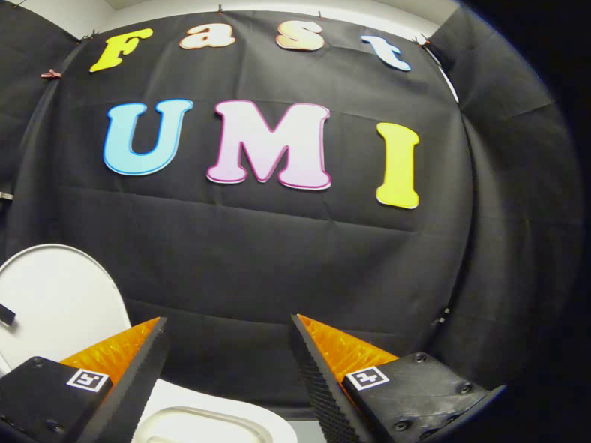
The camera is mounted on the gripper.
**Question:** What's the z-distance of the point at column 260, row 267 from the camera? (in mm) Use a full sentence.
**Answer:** The point at column 260, row 267 appears at a camera distance of 657 mm.

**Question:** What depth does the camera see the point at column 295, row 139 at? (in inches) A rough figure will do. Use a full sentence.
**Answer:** Looking through the camera, the point at column 295, row 139 is about 27 in away.

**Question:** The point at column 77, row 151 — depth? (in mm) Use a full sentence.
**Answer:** Relative to the camera, the point at column 77, row 151 sits at a depth of 632 mm.

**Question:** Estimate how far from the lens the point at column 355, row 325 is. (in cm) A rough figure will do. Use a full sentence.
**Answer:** From the viewpoint of this photo, the point at column 355, row 325 is 66 cm away.

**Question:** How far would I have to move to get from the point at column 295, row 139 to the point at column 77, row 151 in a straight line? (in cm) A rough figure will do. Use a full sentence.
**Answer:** In the real scene, the point at column 295, row 139 and the point at column 77, row 151 are separated by 83 cm, point to point.

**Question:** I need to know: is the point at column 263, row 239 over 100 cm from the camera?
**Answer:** Nope

